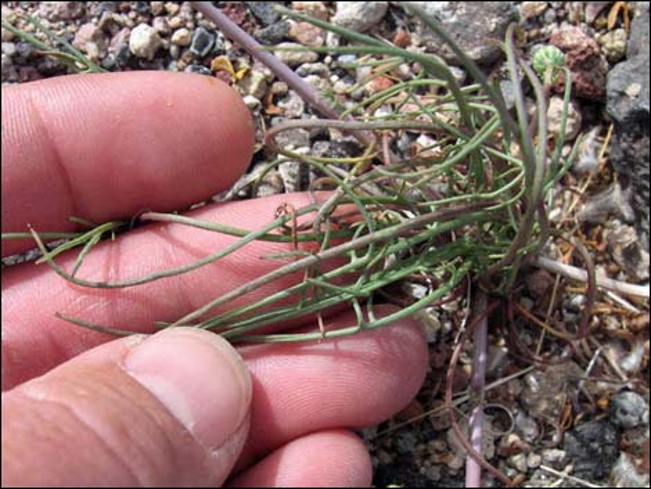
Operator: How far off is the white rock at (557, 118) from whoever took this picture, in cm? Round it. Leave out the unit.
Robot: 20
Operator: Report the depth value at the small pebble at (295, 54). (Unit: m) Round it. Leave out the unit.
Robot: 0.20
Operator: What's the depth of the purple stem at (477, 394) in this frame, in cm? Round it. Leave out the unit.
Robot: 18
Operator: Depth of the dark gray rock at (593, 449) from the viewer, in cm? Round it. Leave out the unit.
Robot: 19
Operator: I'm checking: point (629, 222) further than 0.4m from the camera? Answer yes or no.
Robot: No.
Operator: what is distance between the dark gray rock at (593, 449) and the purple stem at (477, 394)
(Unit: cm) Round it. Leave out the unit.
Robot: 2
